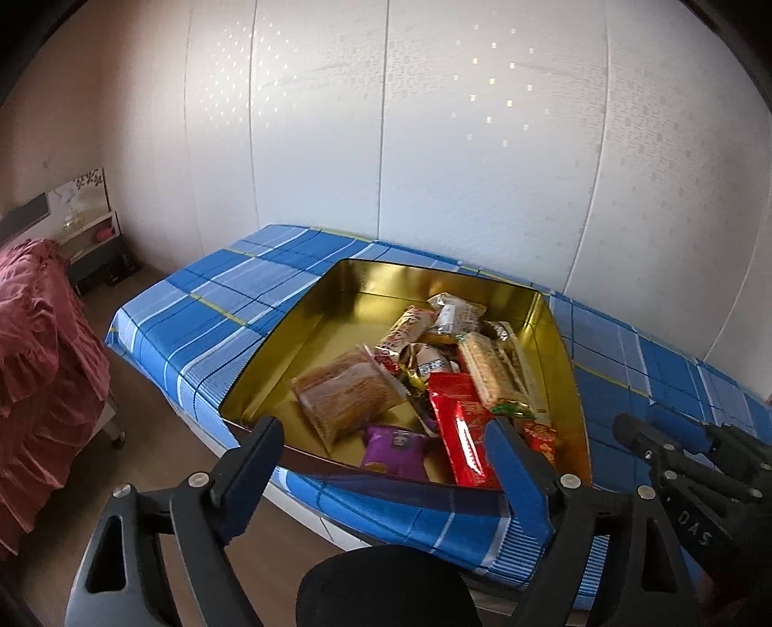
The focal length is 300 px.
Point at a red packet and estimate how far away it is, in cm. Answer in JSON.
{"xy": [459, 424], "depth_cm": 20.5}
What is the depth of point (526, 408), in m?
0.227
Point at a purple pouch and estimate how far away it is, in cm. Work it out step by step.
Pixel: (393, 451)
Endpoints: (365, 446), (424, 457)
Apparent size = sqrt((424 - 365)^2 + (457 - 446)^2) = 60 px
Real size: about 4.2 cm
Depth = focal length * real size / apparent size = 300 * 4.2 / 60 = 21.0 cm
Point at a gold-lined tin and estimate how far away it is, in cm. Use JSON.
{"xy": [299, 332], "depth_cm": 30.9}
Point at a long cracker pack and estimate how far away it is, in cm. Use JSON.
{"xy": [490, 373], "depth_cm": 23.6}
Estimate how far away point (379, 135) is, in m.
0.467
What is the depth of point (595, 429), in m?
0.233
